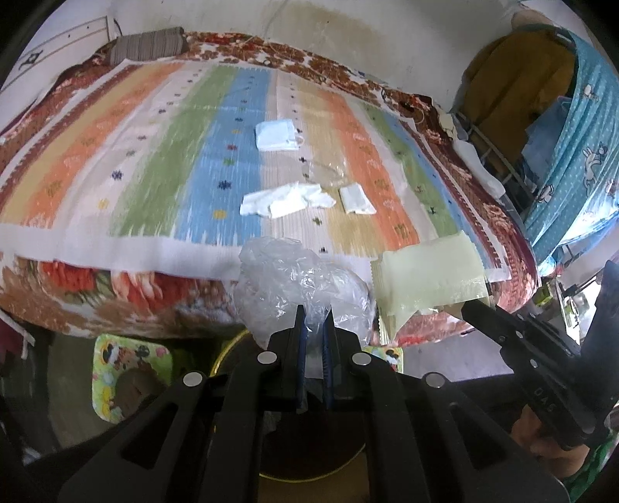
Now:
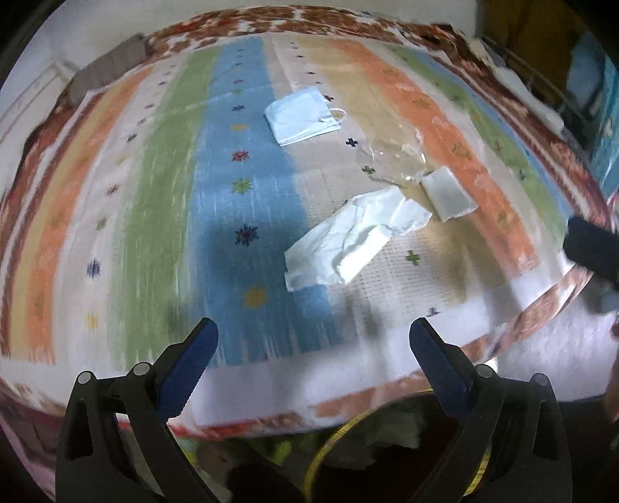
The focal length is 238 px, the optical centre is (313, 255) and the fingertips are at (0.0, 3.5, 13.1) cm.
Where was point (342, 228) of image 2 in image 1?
[279, 193]
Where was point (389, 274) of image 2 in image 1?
[300, 223]
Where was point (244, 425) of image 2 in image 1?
[185, 284]
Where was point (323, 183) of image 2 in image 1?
[276, 173]
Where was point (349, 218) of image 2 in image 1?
[284, 190]
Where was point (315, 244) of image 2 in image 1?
[262, 196]
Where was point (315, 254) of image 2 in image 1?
[260, 200]
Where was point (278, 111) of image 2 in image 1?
[263, 128]
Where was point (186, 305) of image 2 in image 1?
[178, 208]
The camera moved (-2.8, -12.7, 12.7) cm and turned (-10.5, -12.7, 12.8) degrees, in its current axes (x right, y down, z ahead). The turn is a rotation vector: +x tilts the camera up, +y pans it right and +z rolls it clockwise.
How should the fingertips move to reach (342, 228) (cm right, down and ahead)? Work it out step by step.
Same point in image 1: (279, 193)
Lens distortion: small
Without the rotation = (279, 193) rotated by (10.5, 12.7, -12.8) degrees = (313, 149)
Shift in y = 149 - 228 = -79 px
Pixels from centre = 149 - 255 = -106 px
Depth = (focal length × move down - pixels from centre × move ahead) / shift = (238 × (-12.7) - (-106) × 12.7) / (-79) = (-3022.6 - (-1346.2)) / (-79) = -1676.4 / (-79) = 21.2 cm
Right of the camera = (x - centre x) × depth / focal length = (342 - 313) × 21.2 / 238 = 2.6 cm
Down from the camera = (y - centre y) × depth / focal length = (228 - 255) × 21.2 / 238 = -2.4 cm
Offset = (right, down, depth) - fingertips = (2.6, -2.4, 21.2) - (0.0, 3.5, 13.1) = (2.6, -5.9, 8.1) cm
Between the fingers? no
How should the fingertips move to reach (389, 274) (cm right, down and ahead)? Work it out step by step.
Same point in image 1: (300, 223)
Lens distortion: small
Without the rotation = (300, 223) rotated by (10.5, 12.7, -12.8) degrees = (341, 174)
Shift in y = 174 - 274 = -100 px
Pixels from centre = 174 - 255 = -81 px
Depth = (focal length × move down - pixels from centre × move ahead) / shift = (238 × (-12.7) - (-81) × 12.7) / (-100) = (-3022.6 - (-1028.7)) / (-100) = -1993.9 / (-100) = 19.9 cm
Right of the camera ≈ 6.6 cm
Down from the camera ≈ 1.6 cm
Offset = (right, down, depth) - fingertips = (6.6, 1.6, 19.9) - (0.0, 3.5, 13.1) = (6.6, -1.9, 6.8) cm
Between the fingers? no
